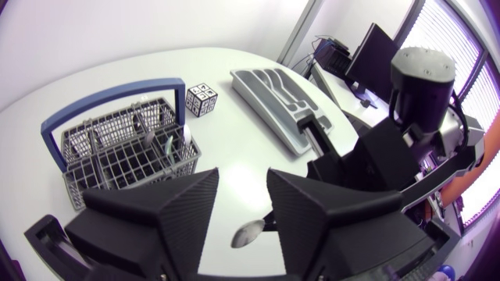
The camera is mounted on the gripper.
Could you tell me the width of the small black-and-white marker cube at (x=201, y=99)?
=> Around 8 cm across.
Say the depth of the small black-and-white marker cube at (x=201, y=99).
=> About 44 cm from the camera.
